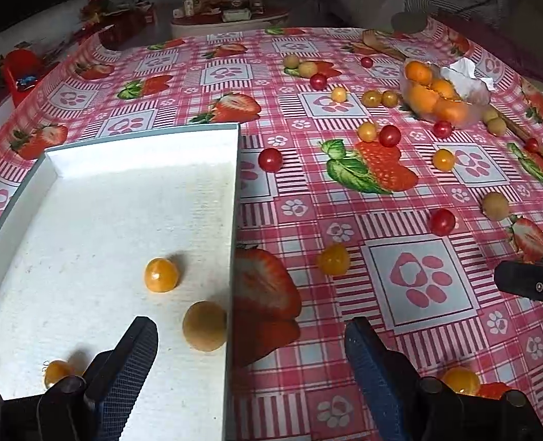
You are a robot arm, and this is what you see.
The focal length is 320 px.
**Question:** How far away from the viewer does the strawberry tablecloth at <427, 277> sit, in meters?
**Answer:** 0.197

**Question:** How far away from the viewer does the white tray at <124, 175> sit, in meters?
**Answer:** 0.271

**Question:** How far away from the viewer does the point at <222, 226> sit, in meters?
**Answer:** 0.225

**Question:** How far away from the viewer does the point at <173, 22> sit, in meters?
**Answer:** 1.614

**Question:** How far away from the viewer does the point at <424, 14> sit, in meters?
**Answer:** 1.119

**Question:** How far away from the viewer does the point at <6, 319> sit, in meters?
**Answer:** 0.167

